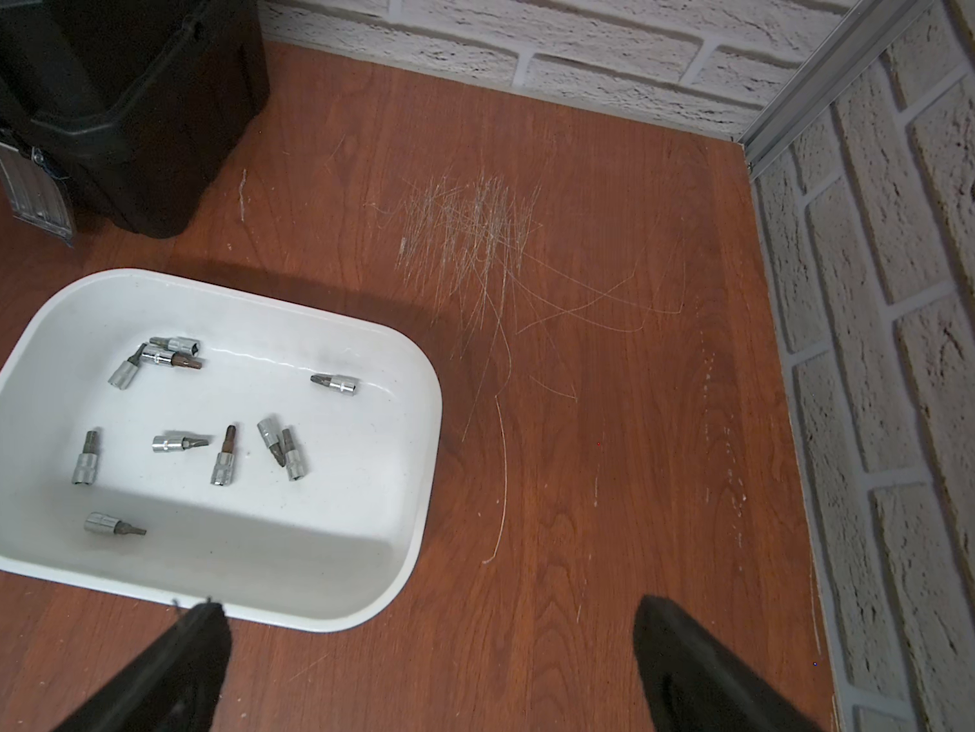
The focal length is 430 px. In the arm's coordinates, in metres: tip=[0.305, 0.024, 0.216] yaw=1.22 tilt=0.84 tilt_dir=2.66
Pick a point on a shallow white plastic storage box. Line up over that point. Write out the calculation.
Shallow white plastic storage box: at (303, 552)
Where the gripper would land: (396, 589)
Error right in the image ≈ -0.058 m
Error up in the image ≈ 0.017 m
Image right, in the arm's axes = (cos(yaw), sin(yaw)) = (cos(1.22), sin(1.22)) = (0.344, 0.939)
Image up, in the arm's axes = (-sin(yaw), cos(yaw)) = (-0.939, 0.344)
Move = error right * image right + error up * image up = -0.058 * (0.344, 0.939) + 0.017 * (-0.939, 0.344) = (-0.036, -0.049) m
New position = tip + move = (0.305, 0.024) + (-0.036, -0.049) = (0.269, -0.025) m
Distance to move = sqrt((-0.036)^2 + (-0.049)^2) = 0.061 m
Lined up before moving (within 0.02 m)? 0.061 >= 0.02, so no
